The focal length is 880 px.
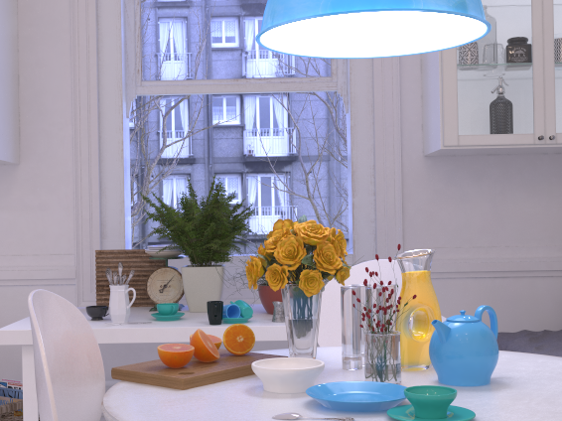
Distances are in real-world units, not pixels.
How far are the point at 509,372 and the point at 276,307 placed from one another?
3.90 ft

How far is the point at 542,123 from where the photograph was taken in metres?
3.54

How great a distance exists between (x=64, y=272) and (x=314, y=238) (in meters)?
2.21

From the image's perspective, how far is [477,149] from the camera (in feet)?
11.8

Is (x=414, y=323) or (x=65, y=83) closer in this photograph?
(x=414, y=323)

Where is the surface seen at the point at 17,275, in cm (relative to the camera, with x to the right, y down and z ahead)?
(-117, 29, 387)

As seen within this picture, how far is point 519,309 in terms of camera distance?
3.93 m

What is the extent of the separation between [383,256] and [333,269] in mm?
2006

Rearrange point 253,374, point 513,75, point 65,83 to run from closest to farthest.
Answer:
point 253,374, point 513,75, point 65,83

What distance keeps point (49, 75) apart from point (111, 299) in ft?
4.38

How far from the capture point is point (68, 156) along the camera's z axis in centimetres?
390

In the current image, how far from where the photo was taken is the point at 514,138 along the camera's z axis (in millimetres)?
3536

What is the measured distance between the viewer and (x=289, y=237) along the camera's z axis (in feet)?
6.49

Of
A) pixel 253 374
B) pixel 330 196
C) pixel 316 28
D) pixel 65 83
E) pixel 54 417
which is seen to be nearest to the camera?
pixel 54 417

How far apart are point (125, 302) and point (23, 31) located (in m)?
1.55

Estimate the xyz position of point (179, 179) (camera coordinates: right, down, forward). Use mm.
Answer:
(-842, -258, 7244)

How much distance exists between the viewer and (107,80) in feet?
12.9

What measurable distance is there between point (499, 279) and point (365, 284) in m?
2.33

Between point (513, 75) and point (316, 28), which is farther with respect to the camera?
point (513, 75)

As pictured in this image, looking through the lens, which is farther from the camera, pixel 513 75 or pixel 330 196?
pixel 330 196

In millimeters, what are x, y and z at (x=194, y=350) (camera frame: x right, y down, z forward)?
(-188, 301, 1895)

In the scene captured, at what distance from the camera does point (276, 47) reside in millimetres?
2311

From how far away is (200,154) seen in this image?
23.8 feet
